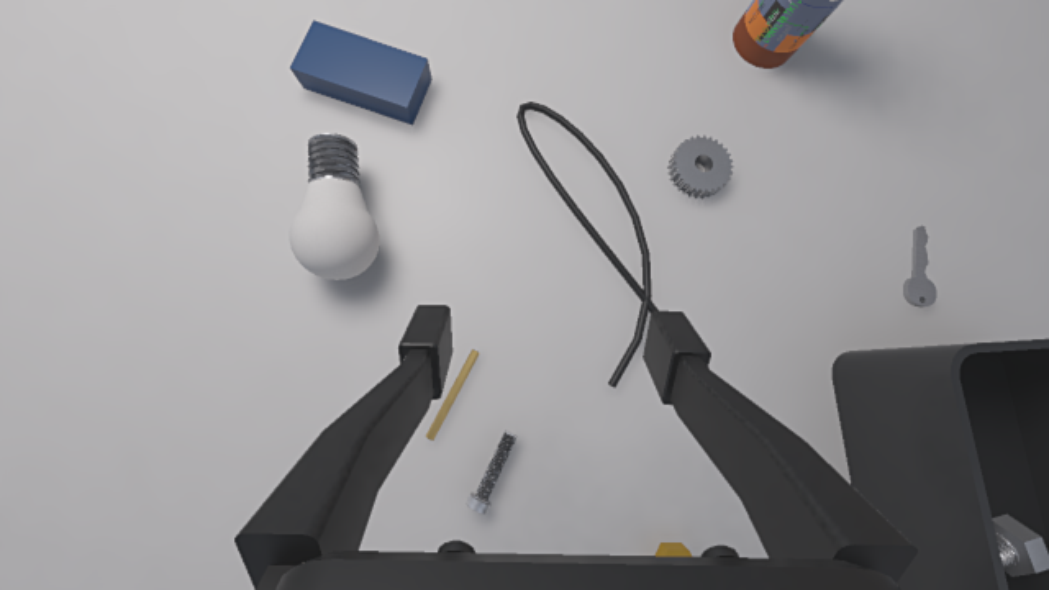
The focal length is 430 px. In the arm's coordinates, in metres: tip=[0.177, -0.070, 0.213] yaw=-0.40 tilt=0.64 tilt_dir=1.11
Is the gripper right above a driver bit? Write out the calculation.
Driver bit: pixel (453, 395)
Going straight down, the gripper lands at: (525, 350)
Gap right in the picture ~ -0.039 m
Gap up in the picture ~ -0.025 m
Picture right, in the arm's axes = (cos(yaw), sin(yaw)) = (cos(-0.40), sin(-0.40)) = (0.921, -0.389)
Picture up, in the arm's axes = (-sin(yaw), cos(yaw)) = (0.389, 0.921)
Move = gap right * picture right + gap up * picture up = -0.039 * (0.921, -0.389) + (-0.025) * (0.389, 0.921) = (-0.046, -0.008) m
New position = tip + move = (0.177, -0.070) + (-0.046, -0.008) = (0.131, -0.078) m
Length of the move = sqrt((-0.046)**2 + (-0.008)**2) = 0.047 m
Lined up (within 0.02 m)? 0.047 >= 0.02, so no
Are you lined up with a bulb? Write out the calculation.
Bulb: pixel (333, 213)
Going straight down, the gripper lands at: (525, 350)
Gap right in the picture ~ -0.098 m
Gap up in the picture ~ 0.062 m
Picture right, in the arm's axes = (cos(yaw), sin(yaw)) = (cos(-0.40), sin(-0.40)) = (0.921, -0.389)
Picture up, in the arm's axes = (-sin(yaw), cos(yaw)) = (0.389, 0.921)
Move = gap right * picture right + gap up * picture up = -0.098 * (0.921, -0.389) + 0.062 * (0.389, 0.921) = (-0.066, 0.095) m
New position = tip + move = (0.177, -0.070) + (-0.066, 0.095) = (0.111, 0.025) m
Length of the move = sqrt((-0.066)**2 + 0.095**2) = 0.116 m
Lined up (within 0.02 m)? 0.116 >= 0.02, so no
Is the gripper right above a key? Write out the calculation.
Key: pixel (918, 282)
Going straight down, the gripper lands at: (525, 350)
Gap right in the picture ~ 0.240 m
Gap up in the picture ~ 0.047 m
Picture right, in the arm's axes = (cos(yaw), sin(yaw)) = (cos(-0.40), sin(-0.40)) = (0.921, -0.389)
Picture up, in the arm's axes = (-sin(yaw), cos(yaw)) = (0.389, 0.921)
Move = gap right * picture right + gap up * picture up = 0.240 * (0.921, -0.389) + 0.047 * (0.389, 0.921) = (0.239, -0.050) m
New position = tip + move = (0.177, -0.070) + (0.239, -0.050) = (0.416, -0.120) m
Length of the move = sqrt(0.239**2 + (-0.050)**2) = 0.244 m
Lined up (within 0.02 m)? 0.244 >= 0.02, so no
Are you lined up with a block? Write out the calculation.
Block: pixel (363, 72)
Going straight down, the gripper lands at: (525, 350)
Gap right in the picture ~ -0.099 m
Gap up in the picture ~ 0.156 m
Picture right, in the arm's axes = (cos(yaw), sin(yaw)) = (cos(-0.40), sin(-0.40)) = (0.921, -0.389)
Picture up, in the arm's axes = (-sin(yaw), cos(yaw)) = (0.389, 0.921)
Move = gap right * picture right + gap up * picture up = -0.099 * (0.921, -0.389) + 0.156 * (0.389, 0.921) = (-0.030, 0.182) m
New position = tip + move = (0.177, -0.070) + (-0.030, 0.182) = (0.147, 0.112) m
Length of the move = sqrt((-0.030)**2 + 0.182**2) = 0.184 m
Lined up (within 0.02 m)? 0.184 >= 0.02, so no
